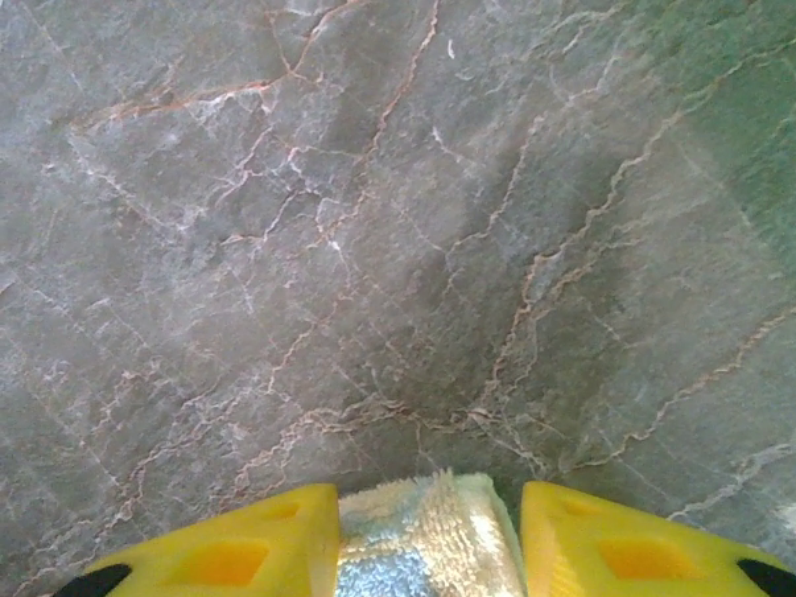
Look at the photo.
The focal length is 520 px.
gripper translation to the towel near (429,561)	0.0 centimetres left; 1.6 centimetres down; 0.1 centimetres forward
